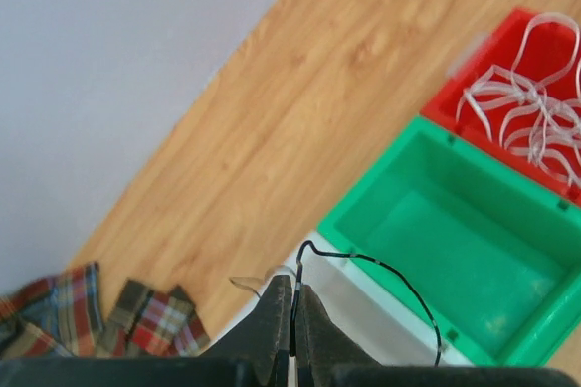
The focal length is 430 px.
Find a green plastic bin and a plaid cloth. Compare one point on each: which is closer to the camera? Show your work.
Green plastic bin: pixel (500, 252), depth ≈ 35.4 cm
Plaid cloth: pixel (41, 321), depth ≈ 46.7 cm
Compare the depths: 35.4 < 46.7
Answer: green plastic bin
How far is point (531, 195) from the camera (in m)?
0.287
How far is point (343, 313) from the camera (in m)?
0.377
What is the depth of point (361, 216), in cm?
35.0
